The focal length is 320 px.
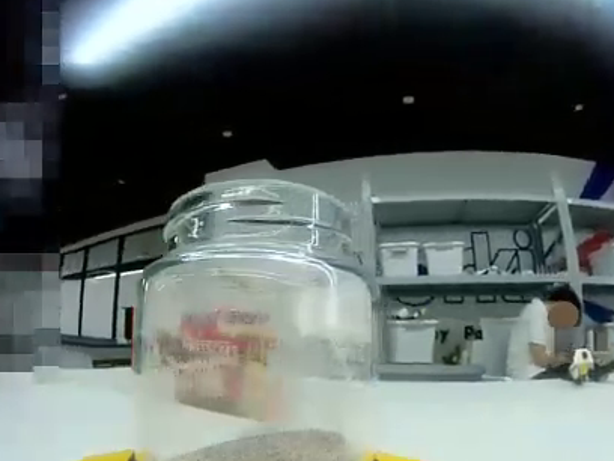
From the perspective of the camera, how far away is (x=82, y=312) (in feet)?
13.47

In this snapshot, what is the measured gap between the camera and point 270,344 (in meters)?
0.06

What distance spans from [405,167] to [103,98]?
2669 millimetres

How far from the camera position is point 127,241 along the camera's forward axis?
4290 millimetres

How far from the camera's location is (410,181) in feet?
9.26

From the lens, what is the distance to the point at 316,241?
0.08 m

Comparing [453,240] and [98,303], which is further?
[98,303]

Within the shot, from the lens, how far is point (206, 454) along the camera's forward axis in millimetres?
54

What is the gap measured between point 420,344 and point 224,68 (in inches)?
90.56

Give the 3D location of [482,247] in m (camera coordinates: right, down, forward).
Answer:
(1.501, 0.058, 2.435)

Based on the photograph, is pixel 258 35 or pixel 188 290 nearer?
pixel 188 290

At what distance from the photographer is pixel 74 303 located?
4.17 metres

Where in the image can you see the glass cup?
(255, 369)

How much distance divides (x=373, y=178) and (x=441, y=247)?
1.11 m

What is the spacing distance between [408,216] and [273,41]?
1.61 m

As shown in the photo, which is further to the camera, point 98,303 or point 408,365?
point 98,303

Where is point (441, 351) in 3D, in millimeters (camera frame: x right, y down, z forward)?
(1116, 894, 2267)

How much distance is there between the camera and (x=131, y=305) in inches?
153.95
